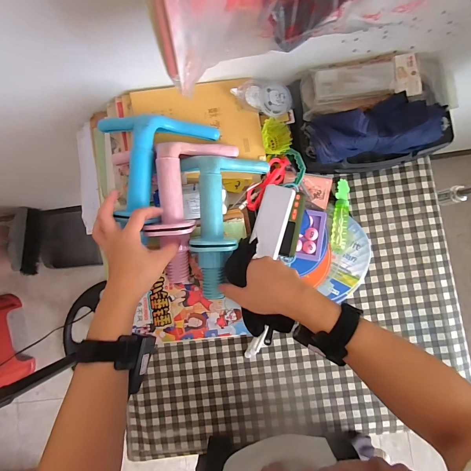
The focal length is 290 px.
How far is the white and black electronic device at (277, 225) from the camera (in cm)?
48.8
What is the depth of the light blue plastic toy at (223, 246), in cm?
44.4
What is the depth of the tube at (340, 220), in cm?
54.5
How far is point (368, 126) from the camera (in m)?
0.431
